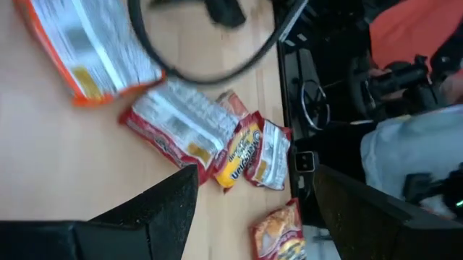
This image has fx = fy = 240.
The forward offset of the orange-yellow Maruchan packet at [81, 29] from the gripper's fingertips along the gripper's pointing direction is 0.166 m.
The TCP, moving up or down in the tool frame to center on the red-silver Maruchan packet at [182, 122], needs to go 0.036 m down.
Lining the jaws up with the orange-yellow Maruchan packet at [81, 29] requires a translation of 0.169 m left and 0.074 m up.
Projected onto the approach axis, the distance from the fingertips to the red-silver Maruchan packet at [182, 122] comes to 0.195 m.
